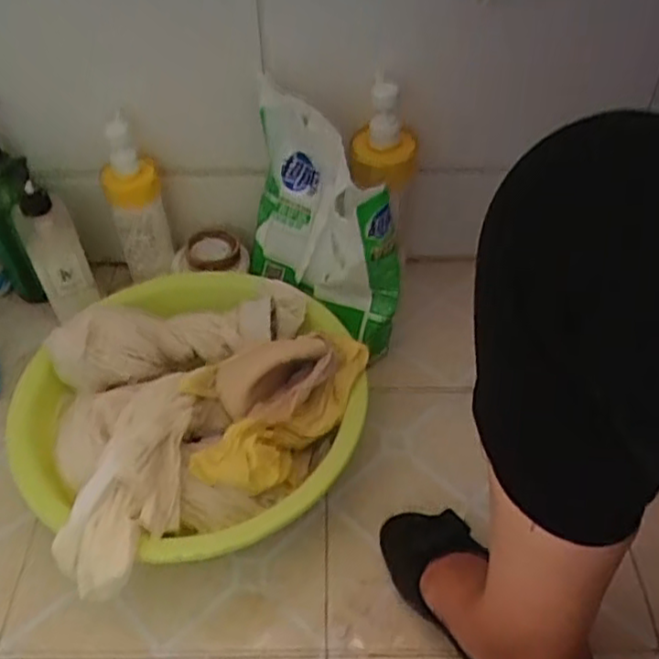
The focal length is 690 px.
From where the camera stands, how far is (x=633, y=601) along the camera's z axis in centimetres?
64.3

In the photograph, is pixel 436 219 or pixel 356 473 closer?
pixel 356 473

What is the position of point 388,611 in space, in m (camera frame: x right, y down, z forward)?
(0.057, 0.272, 0.667)

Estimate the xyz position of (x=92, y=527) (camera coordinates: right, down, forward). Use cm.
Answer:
(-20.2, 16.9, 59.0)

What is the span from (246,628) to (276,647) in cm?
3.4

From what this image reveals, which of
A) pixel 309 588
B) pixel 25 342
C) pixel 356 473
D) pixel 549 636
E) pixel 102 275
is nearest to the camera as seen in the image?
pixel 549 636

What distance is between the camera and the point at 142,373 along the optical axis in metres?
0.746

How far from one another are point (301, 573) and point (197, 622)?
0.106 m

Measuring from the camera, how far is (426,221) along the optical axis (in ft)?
3.919

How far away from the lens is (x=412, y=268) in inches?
41.32

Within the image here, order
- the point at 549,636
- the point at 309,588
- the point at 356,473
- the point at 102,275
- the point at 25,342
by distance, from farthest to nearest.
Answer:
1. the point at 102,275
2. the point at 25,342
3. the point at 356,473
4. the point at 309,588
5. the point at 549,636

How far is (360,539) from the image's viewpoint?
0.713 meters

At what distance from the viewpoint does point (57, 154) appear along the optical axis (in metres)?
1.114

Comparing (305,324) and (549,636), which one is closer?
(549,636)

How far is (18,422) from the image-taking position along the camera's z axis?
0.663m

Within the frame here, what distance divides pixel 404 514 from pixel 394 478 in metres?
0.063

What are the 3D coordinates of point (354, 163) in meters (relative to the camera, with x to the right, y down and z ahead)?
(0.033, -0.215, 0.896)

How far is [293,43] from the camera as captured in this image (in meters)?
0.732

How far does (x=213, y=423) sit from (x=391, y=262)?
0.259m

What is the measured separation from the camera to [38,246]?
0.839 meters

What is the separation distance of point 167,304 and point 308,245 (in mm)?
179

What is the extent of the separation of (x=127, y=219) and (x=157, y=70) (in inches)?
7.71

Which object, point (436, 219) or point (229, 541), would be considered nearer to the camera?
point (229, 541)
